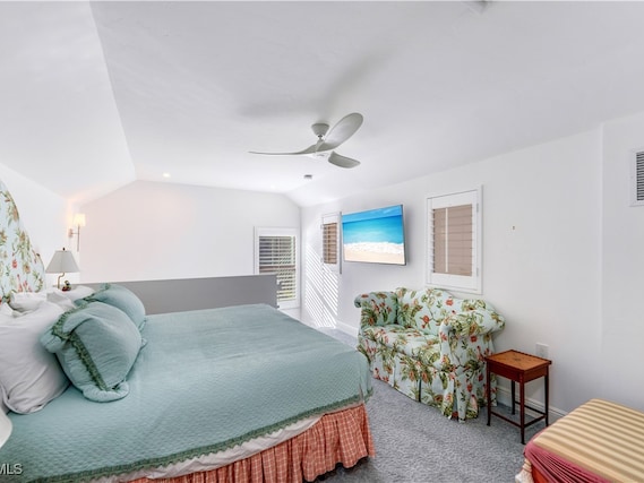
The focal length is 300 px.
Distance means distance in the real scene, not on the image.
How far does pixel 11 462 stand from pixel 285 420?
3.81 feet

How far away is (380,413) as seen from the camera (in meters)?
2.70

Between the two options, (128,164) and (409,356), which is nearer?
(409,356)

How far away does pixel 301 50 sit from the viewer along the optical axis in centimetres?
175

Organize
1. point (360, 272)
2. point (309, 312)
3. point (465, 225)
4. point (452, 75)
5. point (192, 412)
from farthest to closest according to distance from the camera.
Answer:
point (309, 312), point (360, 272), point (465, 225), point (452, 75), point (192, 412)

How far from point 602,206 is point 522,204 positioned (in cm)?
59

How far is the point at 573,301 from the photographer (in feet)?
8.25

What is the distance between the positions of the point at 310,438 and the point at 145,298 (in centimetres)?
344

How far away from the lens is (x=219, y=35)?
1.59 meters

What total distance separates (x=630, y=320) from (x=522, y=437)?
112 cm

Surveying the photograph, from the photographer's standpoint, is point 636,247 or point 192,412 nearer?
point 192,412

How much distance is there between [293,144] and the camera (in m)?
3.27

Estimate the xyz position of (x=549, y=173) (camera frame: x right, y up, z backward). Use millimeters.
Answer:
(1943, 583, -2679)

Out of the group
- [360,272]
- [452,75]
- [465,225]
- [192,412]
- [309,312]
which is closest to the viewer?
[192,412]

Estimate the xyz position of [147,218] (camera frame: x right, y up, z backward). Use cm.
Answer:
(-290, 37, -480)

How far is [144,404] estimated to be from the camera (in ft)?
4.58

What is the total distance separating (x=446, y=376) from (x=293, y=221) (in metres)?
4.32

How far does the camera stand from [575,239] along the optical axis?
2.50 metres

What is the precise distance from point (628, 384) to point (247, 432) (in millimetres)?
2590

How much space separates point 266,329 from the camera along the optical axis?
2.60 meters

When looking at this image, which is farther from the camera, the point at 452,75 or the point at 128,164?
the point at 128,164

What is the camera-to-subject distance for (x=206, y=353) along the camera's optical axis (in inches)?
79.6

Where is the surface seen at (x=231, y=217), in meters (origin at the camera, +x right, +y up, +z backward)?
(-1.73, 0.45, -5.56)
